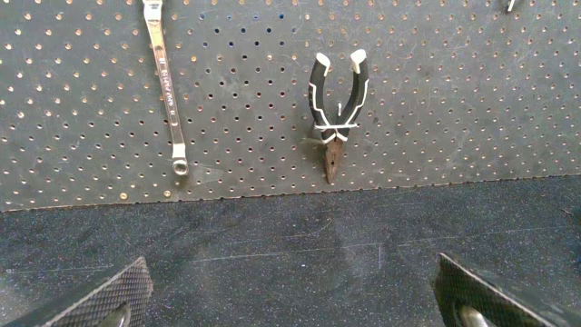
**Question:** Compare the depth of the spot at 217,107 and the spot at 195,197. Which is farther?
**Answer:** The spot at 195,197.

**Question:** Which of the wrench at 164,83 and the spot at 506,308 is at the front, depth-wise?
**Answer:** The spot at 506,308.

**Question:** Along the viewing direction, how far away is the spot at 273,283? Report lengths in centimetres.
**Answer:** 27.8 cm.

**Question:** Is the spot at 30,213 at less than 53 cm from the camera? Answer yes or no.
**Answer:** Yes.

